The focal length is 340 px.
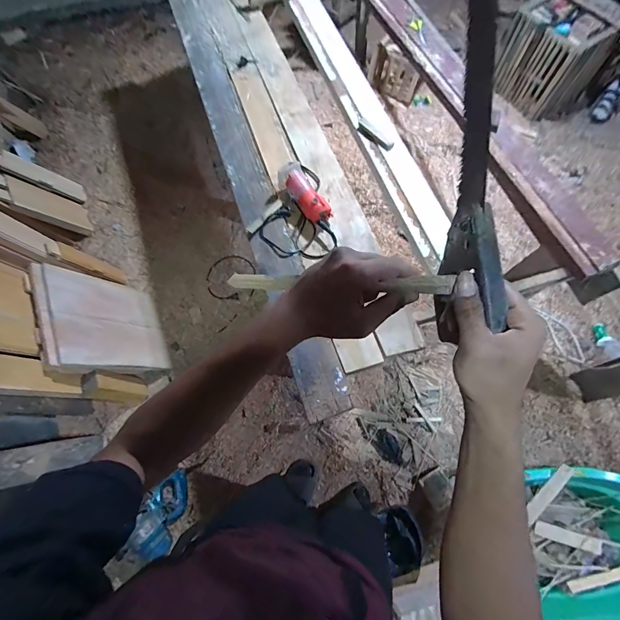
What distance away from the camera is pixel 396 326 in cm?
97.6

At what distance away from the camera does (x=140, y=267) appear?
1730 millimetres

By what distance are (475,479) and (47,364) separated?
1.233m

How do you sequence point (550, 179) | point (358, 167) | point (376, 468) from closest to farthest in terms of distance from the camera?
point (550, 179) < point (376, 468) < point (358, 167)

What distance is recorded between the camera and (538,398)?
1436 mm

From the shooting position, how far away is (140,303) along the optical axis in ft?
4.873

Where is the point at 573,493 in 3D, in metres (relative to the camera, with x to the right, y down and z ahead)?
(0.926, 0.647, 1.202)

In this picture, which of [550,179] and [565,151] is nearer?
[550,179]

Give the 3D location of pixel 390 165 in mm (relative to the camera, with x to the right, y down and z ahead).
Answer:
(287, -513, 1228)

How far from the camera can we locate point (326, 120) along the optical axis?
1889mm

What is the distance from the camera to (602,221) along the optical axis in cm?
185.3

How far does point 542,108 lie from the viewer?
2.102 m

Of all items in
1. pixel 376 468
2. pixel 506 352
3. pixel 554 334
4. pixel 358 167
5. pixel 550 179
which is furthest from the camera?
pixel 358 167

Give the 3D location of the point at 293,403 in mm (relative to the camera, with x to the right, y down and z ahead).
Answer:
(-69, 391, 1408)

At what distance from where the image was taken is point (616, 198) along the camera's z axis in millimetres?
1920

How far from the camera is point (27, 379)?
3.389 feet

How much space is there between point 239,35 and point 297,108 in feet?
1.911

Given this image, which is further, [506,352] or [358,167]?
[358,167]

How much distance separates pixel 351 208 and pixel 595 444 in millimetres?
1342

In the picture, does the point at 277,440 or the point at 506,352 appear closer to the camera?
the point at 506,352

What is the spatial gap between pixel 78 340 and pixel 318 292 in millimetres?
1192

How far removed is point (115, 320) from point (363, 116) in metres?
1.272

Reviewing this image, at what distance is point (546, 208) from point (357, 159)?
3.173 feet
